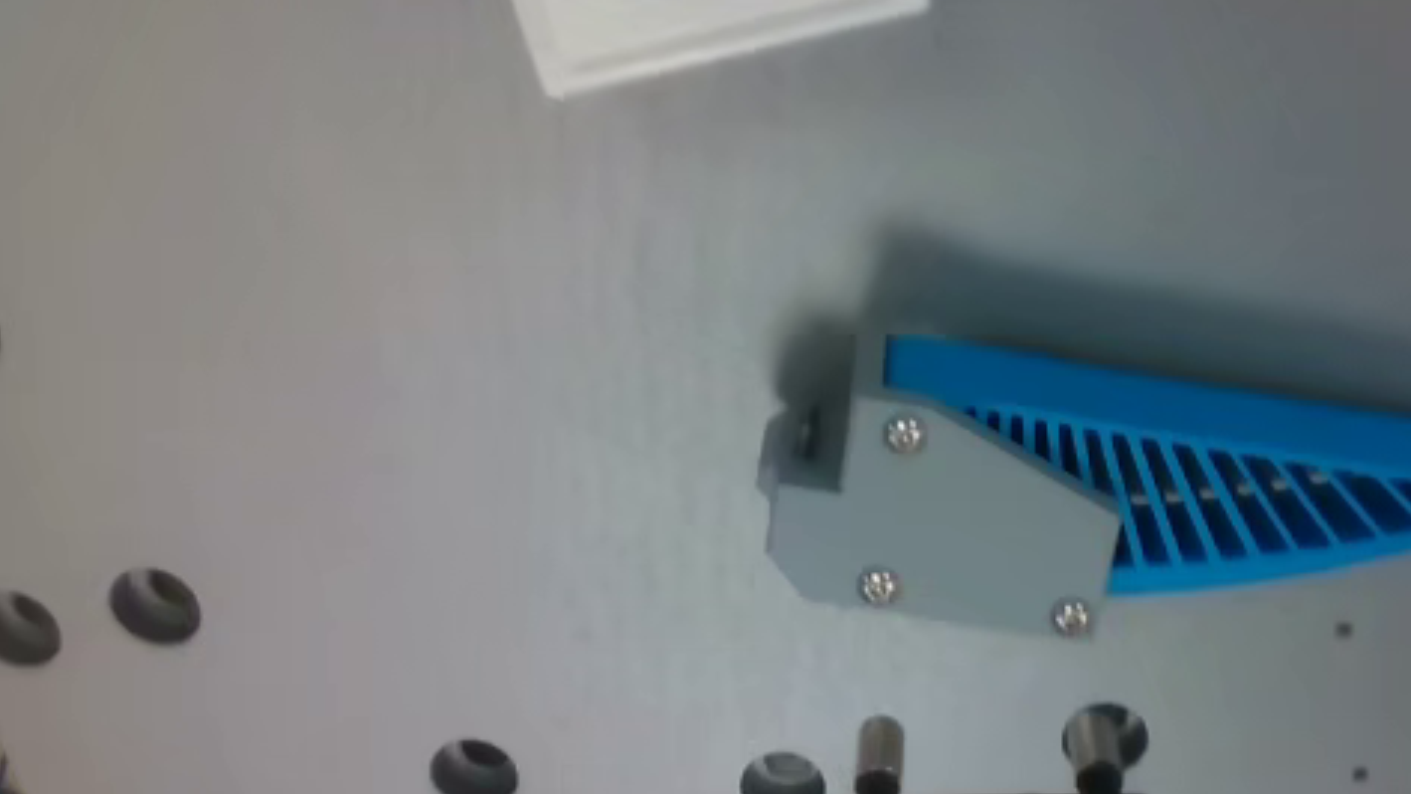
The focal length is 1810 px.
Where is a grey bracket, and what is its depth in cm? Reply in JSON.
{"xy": [929, 520], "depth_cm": 31.8}
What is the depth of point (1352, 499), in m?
0.330
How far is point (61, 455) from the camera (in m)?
0.358
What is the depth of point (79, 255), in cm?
34.0
